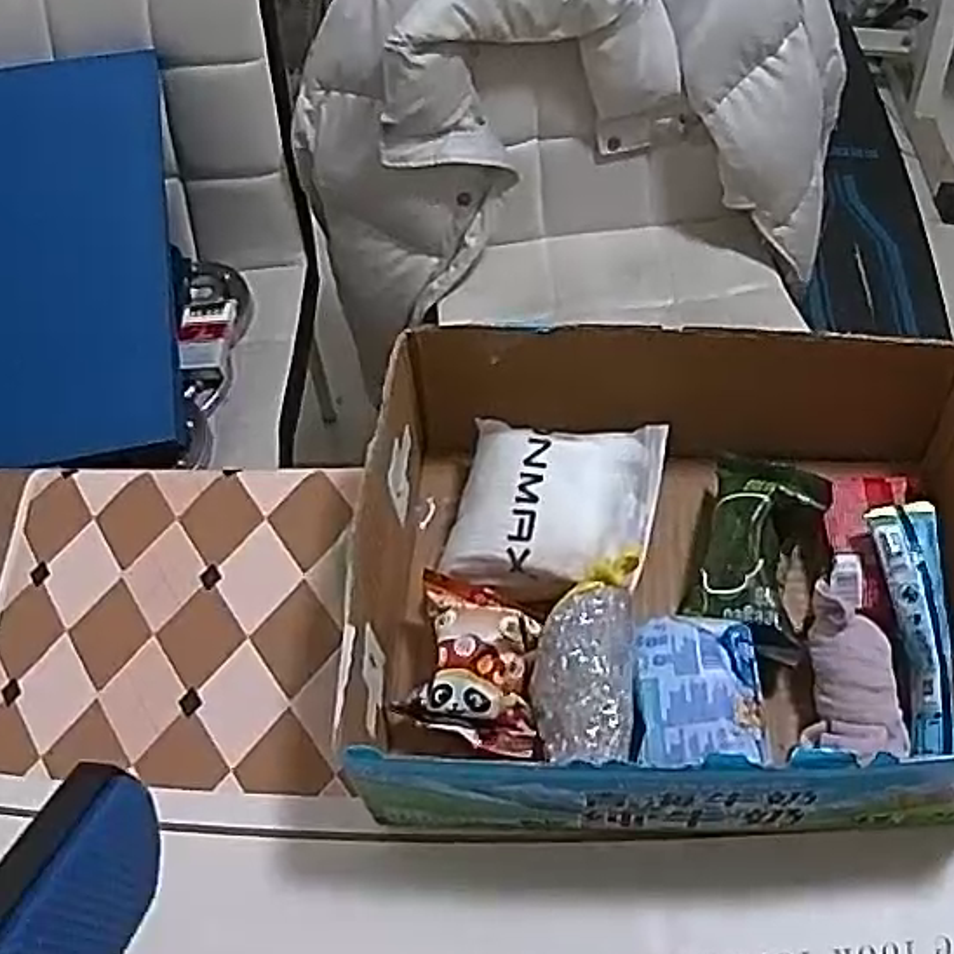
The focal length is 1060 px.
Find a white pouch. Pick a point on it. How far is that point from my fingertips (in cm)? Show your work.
Where the fingertips would meet: at (594, 734), depth ≈ 13.1 cm
White pouch: at (556, 497), depth ≈ 57.8 cm
Forward = object depth − fingertip depth = 57.8 − 13.1 = 44.7 cm
Right of the fingertips ≈ -2.2 cm
Down from the fingertips ≈ -1.4 cm
Straight-line distance = √(forward² + right² + down²) = √(44.7² + (-2.2)² + (-1.4)²) = 44.8 cm
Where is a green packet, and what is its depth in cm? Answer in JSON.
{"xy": [765, 566], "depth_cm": 57.6}
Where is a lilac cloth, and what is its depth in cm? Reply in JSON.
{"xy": [860, 679], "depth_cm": 53.7}
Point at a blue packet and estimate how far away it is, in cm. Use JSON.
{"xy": [695, 714], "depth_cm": 51.7}
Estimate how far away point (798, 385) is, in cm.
62.1
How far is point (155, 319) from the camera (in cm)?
101.4
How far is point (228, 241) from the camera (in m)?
1.202
